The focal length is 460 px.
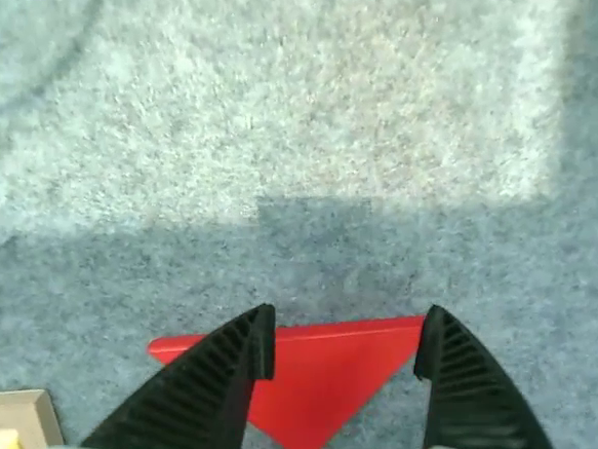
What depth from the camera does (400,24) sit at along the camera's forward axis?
0.440 feet

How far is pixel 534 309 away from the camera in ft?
0.500

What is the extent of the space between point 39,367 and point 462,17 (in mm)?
182

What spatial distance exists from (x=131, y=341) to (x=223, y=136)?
0.079 meters

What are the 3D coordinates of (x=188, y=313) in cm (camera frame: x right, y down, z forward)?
(-3.8, 3.1, 15.9)

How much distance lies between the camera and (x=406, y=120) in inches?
5.51

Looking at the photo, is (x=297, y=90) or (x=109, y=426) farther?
(x=297, y=90)

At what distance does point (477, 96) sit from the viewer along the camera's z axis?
0.450 feet

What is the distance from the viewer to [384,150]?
0.142 m

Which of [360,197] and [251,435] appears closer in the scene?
[360,197]

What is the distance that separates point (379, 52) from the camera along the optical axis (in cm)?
13.6

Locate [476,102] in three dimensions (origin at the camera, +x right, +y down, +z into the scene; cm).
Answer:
(5.3, -3.6, 13.8)

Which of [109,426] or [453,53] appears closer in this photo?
[109,426]

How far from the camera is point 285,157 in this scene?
0.145m

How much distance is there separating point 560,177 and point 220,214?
0.107 metres

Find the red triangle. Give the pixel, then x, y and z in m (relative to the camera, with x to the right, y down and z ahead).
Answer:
(308,379), at (0.003, 0.051, 0.153)

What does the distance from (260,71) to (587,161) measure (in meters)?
0.102

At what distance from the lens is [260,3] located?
0.135 metres
